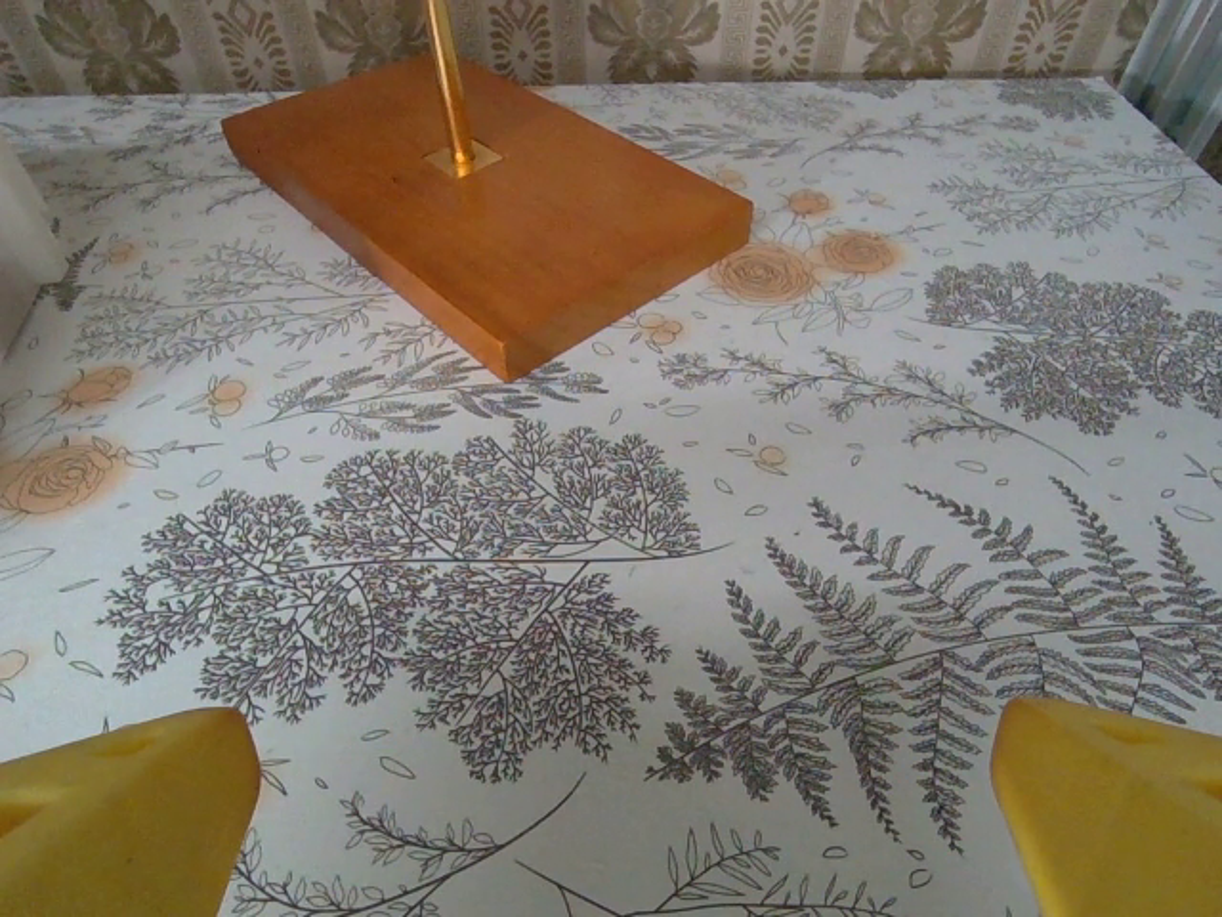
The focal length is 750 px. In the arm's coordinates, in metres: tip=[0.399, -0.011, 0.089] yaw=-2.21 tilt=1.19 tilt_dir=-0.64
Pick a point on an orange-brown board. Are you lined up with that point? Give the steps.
Orange-brown board: at (537, 249)
Spot straight below the gripper: (627, 892)
Error right in the picture: about -0.028 m
Error up in the picture: about 0.197 m
Picture right, in the arm's axes = (cos(yaw), sin(yaw)) = (cos(-2.21), sin(-2.21)) = (-0.597, -0.803)
Picture up, in the arm's axes = (-sin(yaw), cos(yaw)) = (0.803, -0.597)
Move = error right * picture right + error up * picture up = -0.028 * (-0.597, -0.803) + 0.197 * (0.803, -0.597) = (0.175, -0.095) m
New position = tip + move = (0.399, -0.011) + (0.175, -0.095) = (0.574, -0.106) m
Distance to move = sqrt(0.175^2 + (-0.095)^2) = 0.199 m
Lined up (within 0.02 m)? 0.199 >= 0.02, so no
